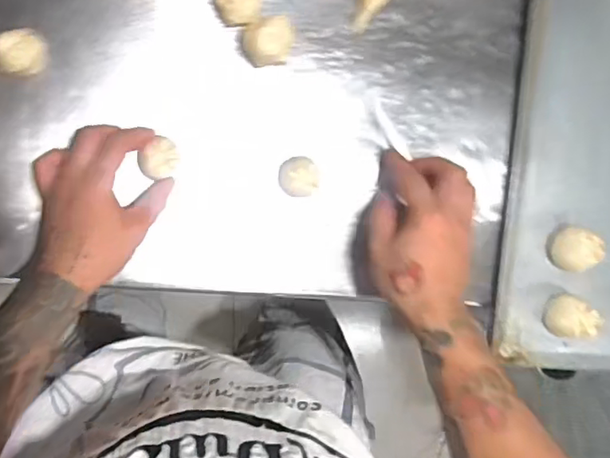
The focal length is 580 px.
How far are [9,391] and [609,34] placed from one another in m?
0.622

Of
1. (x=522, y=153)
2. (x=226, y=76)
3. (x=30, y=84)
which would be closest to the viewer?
(x=30, y=84)

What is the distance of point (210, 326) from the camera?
129.5 cm

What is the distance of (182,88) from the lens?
0.536 meters

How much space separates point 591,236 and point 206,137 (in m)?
0.372

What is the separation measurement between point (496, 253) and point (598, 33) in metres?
0.229

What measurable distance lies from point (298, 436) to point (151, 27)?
372mm

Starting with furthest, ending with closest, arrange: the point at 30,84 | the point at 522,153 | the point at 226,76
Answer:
1. the point at 522,153
2. the point at 226,76
3. the point at 30,84

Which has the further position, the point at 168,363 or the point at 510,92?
the point at 510,92

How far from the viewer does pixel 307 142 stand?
57.7 centimetres

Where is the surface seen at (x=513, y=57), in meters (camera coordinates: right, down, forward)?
(0.192, -0.162, 0.592)

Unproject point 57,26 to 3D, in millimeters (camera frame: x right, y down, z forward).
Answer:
(-213, -173, 471)

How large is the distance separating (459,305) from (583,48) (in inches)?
11.32

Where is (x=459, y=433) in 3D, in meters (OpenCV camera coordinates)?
(0.113, 0.154, 0.451)

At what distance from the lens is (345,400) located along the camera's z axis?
0.641 metres

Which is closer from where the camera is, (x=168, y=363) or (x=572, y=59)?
(x=168, y=363)

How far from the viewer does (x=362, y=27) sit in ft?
1.832

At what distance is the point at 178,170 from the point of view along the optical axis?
1.816 ft

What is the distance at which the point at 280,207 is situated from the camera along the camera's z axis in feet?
1.921

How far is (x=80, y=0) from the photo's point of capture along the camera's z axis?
0.479m

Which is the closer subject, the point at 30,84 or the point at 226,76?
the point at 30,84

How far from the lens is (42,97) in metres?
0.477

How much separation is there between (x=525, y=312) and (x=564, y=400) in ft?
2.496
